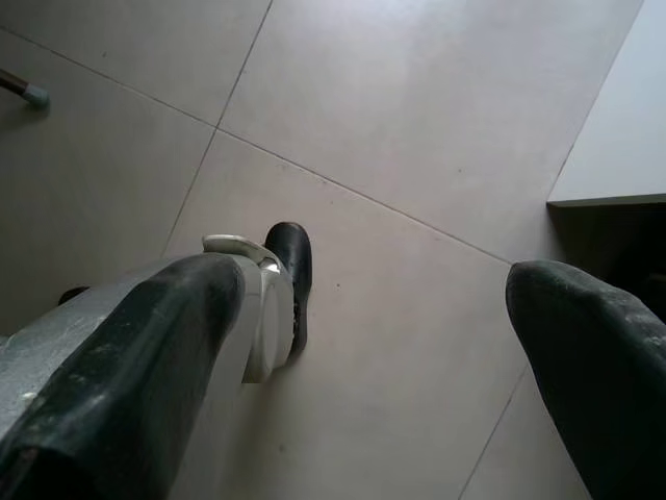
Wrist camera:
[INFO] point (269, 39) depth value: 24.3 in
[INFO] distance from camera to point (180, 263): 3.5 in
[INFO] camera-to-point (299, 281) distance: 23.3 in
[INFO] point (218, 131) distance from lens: 24.8 in
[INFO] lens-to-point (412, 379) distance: 25.8 in
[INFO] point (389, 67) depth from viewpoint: 24.4 in
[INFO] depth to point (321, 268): 25.3 in
